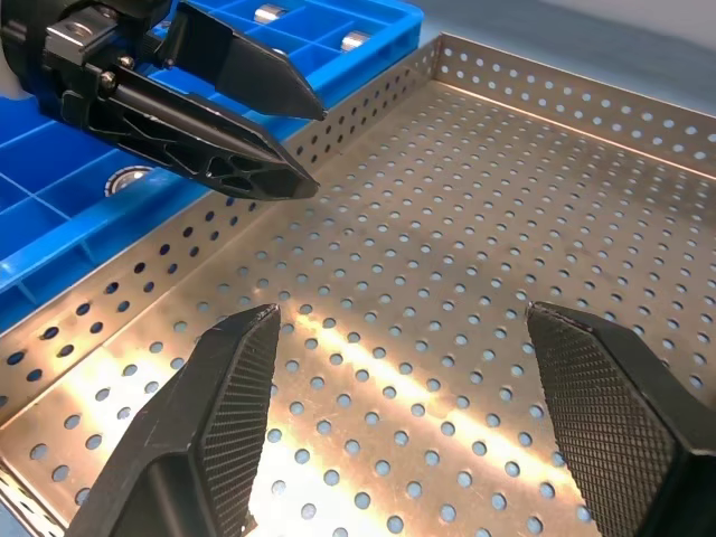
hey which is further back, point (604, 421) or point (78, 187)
Point (78, 187).

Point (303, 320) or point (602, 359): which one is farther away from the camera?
Point (303, 320).

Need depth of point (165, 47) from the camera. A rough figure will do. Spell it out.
Twenty centimetres.

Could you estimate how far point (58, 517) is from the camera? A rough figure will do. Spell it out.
Seventeen centimetres.

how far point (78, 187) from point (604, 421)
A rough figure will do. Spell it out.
Twenty-seven centimetres.

